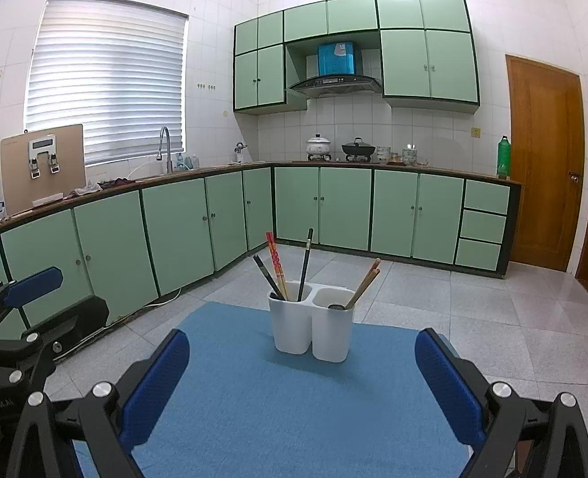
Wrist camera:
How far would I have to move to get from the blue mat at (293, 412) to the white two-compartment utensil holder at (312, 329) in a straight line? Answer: Approximately 0.15 meters.
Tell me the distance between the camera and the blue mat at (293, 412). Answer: I'd say 0.36 meters.
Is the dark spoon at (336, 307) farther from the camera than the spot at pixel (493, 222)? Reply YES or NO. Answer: NO
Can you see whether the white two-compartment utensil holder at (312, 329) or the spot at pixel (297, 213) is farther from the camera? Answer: The spot at pixel (297, 213), by depth.
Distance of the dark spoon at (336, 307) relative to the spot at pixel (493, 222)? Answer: approx 1.90 meters
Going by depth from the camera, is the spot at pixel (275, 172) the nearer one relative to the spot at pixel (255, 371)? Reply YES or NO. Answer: NO
